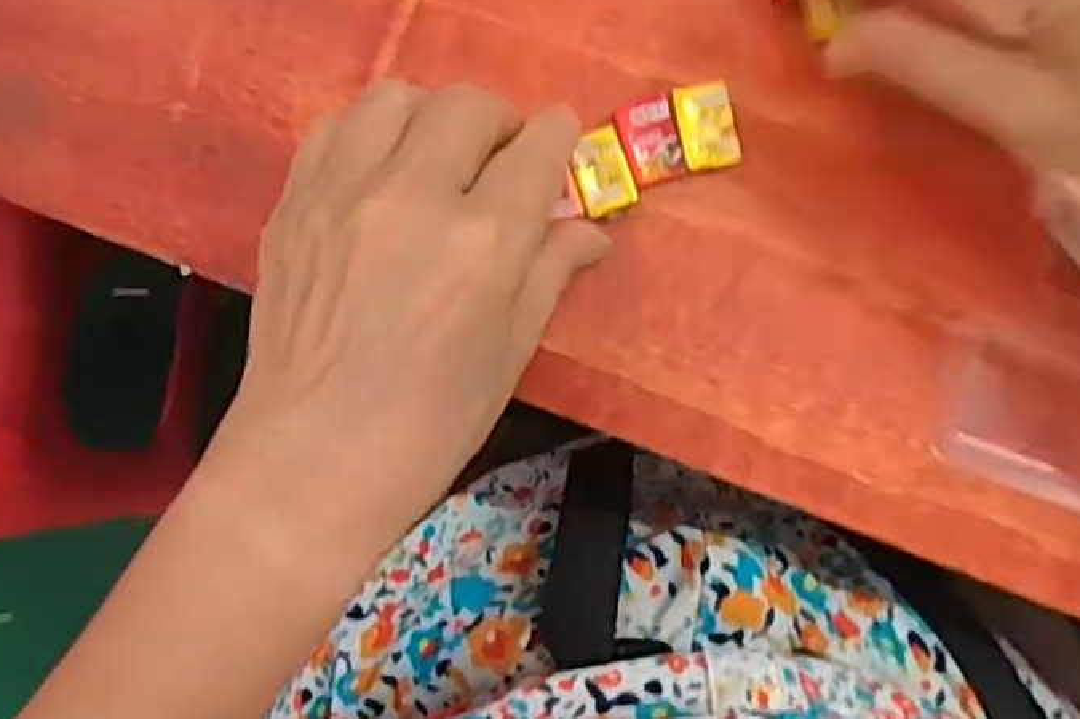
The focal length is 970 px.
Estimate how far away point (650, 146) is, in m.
0.297
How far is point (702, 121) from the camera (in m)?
0.296
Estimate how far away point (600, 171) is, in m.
0.297
